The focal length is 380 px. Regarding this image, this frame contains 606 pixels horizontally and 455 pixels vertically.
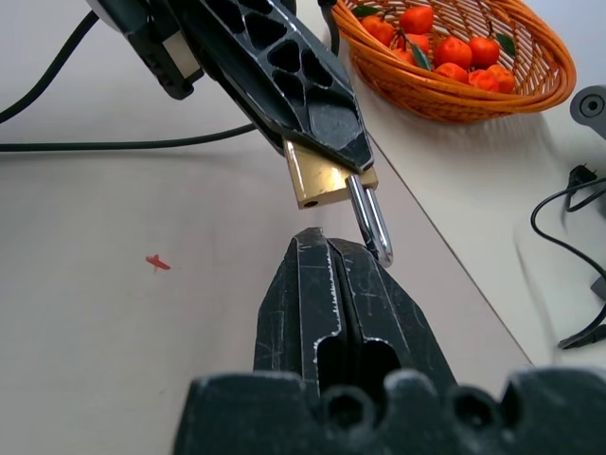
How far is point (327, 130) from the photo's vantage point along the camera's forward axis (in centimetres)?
9.9

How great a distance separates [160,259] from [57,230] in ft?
0.205

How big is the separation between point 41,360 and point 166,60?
158 mm

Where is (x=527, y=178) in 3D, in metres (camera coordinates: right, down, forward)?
(0.237, -0.050, 0.387)

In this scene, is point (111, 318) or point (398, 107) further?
point (398, 107)

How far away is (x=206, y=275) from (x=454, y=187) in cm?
24.0

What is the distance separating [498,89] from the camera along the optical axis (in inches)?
14.62

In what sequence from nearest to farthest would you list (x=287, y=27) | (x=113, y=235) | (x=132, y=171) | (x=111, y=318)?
1. (x=287, y=27)
2. (x=111, y=318)
3. (x=113, y=235)
4. (x=132, y=171)

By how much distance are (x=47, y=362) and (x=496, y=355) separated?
274 millimetres

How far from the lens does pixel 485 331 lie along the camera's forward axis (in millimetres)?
269

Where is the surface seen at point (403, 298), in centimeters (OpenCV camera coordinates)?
(2.0, 1.4, 7.2)

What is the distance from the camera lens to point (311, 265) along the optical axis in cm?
7.5

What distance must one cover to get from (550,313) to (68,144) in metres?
0.378

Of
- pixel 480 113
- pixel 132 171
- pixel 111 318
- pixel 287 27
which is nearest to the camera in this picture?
pixel 287 27

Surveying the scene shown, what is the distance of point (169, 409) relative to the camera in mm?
185

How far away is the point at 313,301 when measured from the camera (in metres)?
0.066

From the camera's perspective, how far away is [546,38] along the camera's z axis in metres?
0.417

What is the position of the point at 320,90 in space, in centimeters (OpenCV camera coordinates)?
(0.6, -3.6, 9.9)

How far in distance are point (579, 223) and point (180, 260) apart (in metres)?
0.377

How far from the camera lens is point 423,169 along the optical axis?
348mm

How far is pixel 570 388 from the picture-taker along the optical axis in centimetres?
4.6

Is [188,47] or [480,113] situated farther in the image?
[480,113]

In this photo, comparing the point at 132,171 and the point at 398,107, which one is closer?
the point at 132,171
